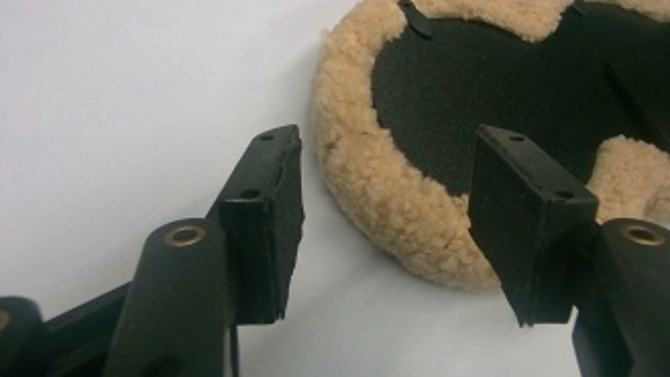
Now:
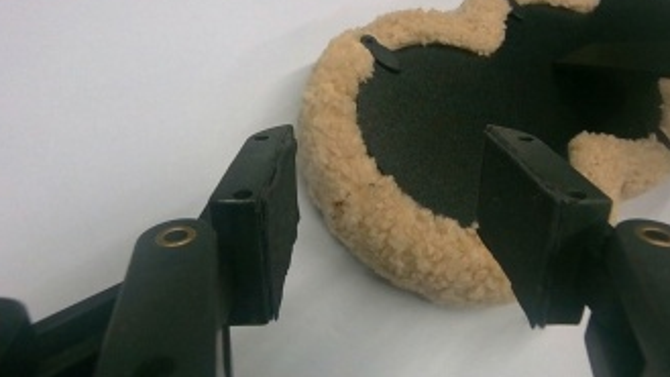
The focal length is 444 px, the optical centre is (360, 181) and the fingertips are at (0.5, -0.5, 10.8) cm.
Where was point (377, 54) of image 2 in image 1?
[412, 18]
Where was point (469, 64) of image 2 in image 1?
[509, 46]
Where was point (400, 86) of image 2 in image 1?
[427, 52]
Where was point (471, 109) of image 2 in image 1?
[498, 89]
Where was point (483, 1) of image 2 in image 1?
out of view
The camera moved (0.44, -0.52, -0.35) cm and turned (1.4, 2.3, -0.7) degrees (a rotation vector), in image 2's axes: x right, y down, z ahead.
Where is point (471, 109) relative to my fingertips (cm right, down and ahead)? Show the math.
In image 1: (498, 89)
Lens distortion: small
Corrected for the turn = (498, 89) rotated by (-1.4, -2.3, 0.7) degrees = (479, 103)
Disparity in x = 479 - 471 = 8 px, too small to triangulate
Estimated depth ≈ 18.2 cm
Right of the camera = (x - centre x) × depth / focal length = (471 - 360) × 18.2 / 444 = 4.5 cm
Down from the camera = (y - centre y) × depth / focal length = (109 - 181) × 18.2 / 444 = -3.0 cm
Offset = (right, down, depth) - fingertips = (4.5, -3.0, 18.2) - (0.5, -0.5, 10.8) = (4.0, -2.5, 7.4) cm
Between the fingers? no
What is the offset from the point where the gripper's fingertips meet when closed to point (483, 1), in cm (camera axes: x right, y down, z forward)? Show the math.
In image 1: out of view, so can't triangulate
Estimated depth ≈ 21.9 cm
Right of the camera = (x - centre x) × depth / focal length = (483 - 360) × 21.9 / 444 = 6.1 cm
Down from the camera = (y - centre y) × depth / focal length = (1 - 181) × 21.9 / 444 = -8.9 cm
Offset = (right, down, depth) - fingertips = (6.1, -8.9, 21.9) - (0.5, -0.5, 10.8) = (5.6, -8.4, 11.1) cm
Between the fingers? no
